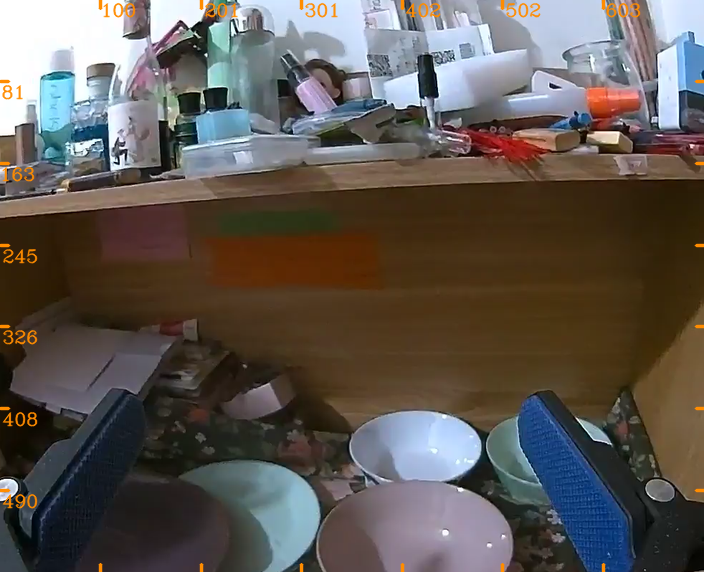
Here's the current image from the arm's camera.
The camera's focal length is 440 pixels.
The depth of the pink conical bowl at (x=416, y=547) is 0.348 m.
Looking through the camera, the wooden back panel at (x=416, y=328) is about 0.497 m away.
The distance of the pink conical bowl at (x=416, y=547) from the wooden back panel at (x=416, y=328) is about 0.240 m.
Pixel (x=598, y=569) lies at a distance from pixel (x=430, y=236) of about 0.417 m.
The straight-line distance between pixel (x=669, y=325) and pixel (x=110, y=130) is 0.549 m.
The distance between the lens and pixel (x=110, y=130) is 0.301 m.
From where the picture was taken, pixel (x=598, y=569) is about 0.062 m away.
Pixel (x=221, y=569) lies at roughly 0.329 m from the camera.
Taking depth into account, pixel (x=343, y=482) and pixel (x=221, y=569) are 0.174 m apart.
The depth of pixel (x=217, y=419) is 0.443 m.
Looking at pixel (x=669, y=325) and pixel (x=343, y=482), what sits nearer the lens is pixel (x=669, y=325).
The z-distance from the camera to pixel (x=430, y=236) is 0.464 m.
